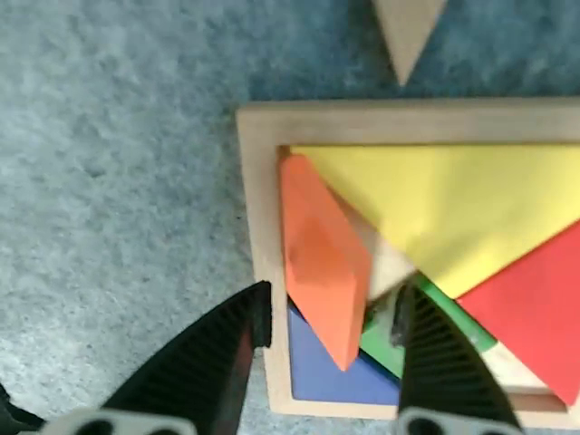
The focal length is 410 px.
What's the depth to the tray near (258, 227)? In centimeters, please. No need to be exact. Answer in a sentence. The tray near (258, 227) is at a depth of 12cm.
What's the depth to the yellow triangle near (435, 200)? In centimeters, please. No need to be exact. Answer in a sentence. The yellow triangle near (435, 200) is at a depth of 11cm.
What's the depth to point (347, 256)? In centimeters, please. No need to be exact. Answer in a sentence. Point (347, 256) is at a depth of 11cm.
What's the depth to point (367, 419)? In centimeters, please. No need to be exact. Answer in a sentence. Point (367, 419) is at a depth of 17cm.
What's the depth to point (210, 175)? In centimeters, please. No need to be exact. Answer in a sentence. Point (210, 175) is at a depth of 12cm.
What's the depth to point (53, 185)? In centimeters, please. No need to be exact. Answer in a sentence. Point (53, 185) is at a depth of 13cm.
